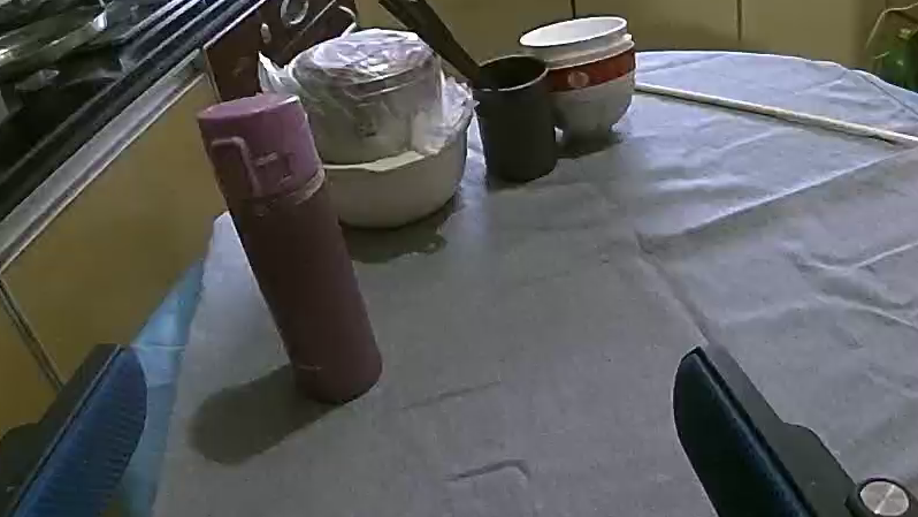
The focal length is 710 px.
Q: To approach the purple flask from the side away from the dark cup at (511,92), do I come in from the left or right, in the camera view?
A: left
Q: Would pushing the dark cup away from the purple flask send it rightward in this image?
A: yes
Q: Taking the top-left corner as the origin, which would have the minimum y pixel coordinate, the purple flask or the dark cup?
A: the dark cup
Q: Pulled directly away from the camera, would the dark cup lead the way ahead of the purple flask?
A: yes
